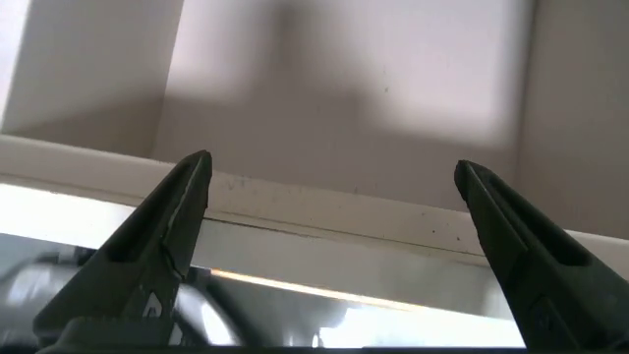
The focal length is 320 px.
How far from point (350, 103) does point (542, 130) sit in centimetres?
15.6

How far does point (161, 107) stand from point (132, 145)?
5.1 centimetres

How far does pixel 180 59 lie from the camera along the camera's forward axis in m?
0.291

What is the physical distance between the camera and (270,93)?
0.961 feet

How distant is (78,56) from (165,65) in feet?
0.313

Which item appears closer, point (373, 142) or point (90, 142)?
point (90, 142)

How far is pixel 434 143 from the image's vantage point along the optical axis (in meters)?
0.287

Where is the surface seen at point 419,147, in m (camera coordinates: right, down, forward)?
(0.094, -0.025, 0.287)

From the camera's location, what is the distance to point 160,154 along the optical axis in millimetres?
279

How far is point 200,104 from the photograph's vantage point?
11.36 inches

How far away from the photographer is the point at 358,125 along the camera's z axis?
0.952ft

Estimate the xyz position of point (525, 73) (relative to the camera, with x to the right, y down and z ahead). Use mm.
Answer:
(191, -93, 290)

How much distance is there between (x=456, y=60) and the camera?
0.963 feet

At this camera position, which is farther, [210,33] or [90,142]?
[210,33]

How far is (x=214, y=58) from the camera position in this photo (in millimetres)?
294

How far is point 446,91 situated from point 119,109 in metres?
0.268

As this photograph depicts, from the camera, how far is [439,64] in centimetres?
29.4

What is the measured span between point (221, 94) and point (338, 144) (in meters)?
0.114

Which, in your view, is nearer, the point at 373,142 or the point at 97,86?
the point at 97,86

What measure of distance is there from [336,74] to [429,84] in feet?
0.279

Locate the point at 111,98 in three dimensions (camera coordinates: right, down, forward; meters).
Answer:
(-0.139, -0.053, 0.220)
